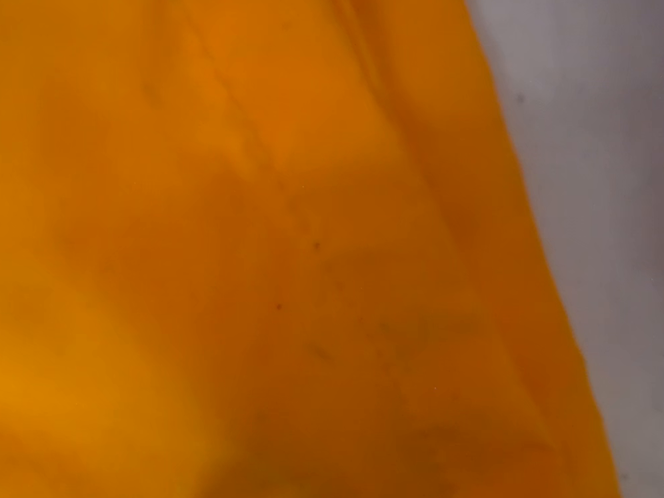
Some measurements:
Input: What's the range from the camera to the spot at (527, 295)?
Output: Somewhere near 3.5 in.
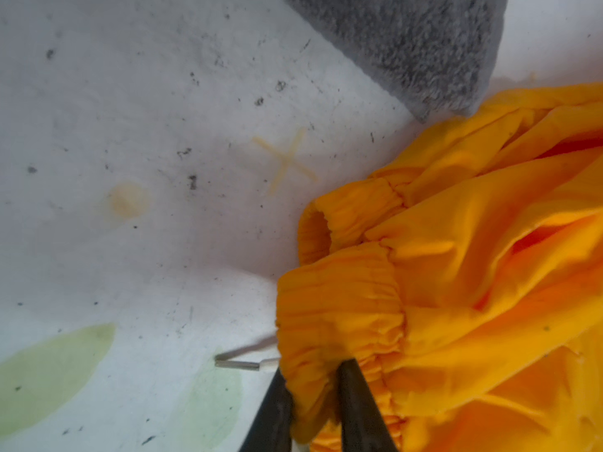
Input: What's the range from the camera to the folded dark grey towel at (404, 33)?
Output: Somewhere near 3.7 in.
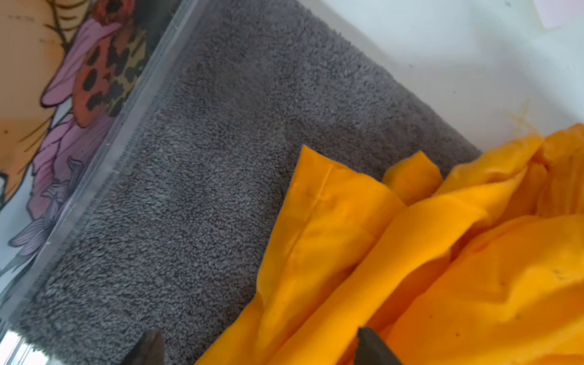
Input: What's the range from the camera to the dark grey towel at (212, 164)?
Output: Somewhere near 6.3 in.
